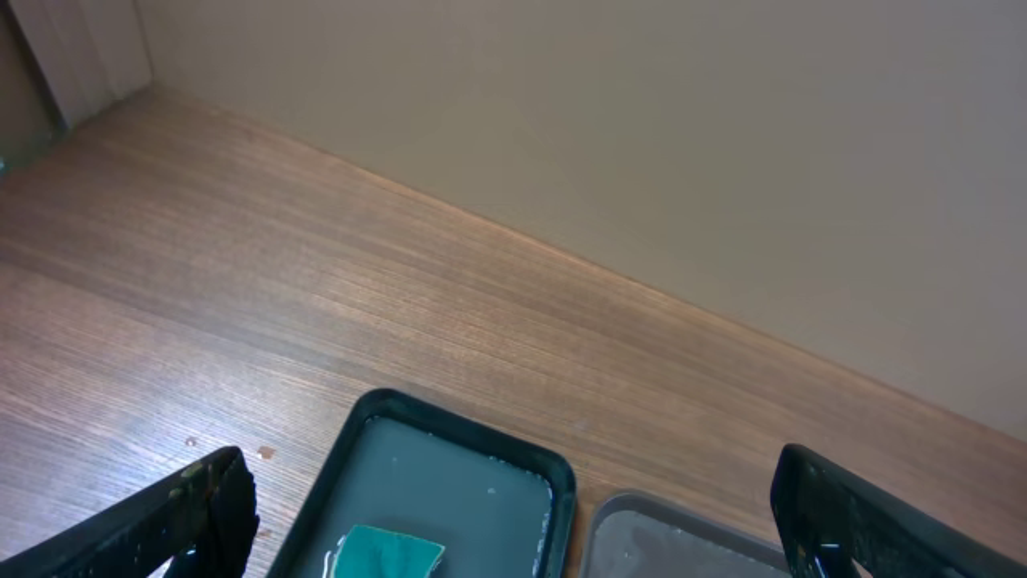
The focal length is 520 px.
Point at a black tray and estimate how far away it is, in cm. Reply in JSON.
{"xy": [387, 407], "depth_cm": 43.5}
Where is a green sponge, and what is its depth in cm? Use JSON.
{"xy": [379, 553], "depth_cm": 35.3}
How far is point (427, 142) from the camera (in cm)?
57.9
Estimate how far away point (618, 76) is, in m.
0.470
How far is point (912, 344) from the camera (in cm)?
58.6
